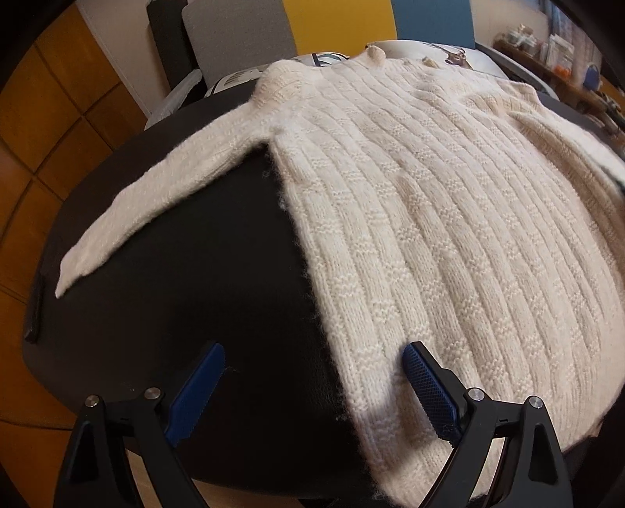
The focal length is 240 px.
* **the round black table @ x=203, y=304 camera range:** 6.3 in.
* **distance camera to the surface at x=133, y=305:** 7.0 in.
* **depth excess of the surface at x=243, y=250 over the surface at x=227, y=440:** 1.9 in.
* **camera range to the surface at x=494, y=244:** 4.6 in.
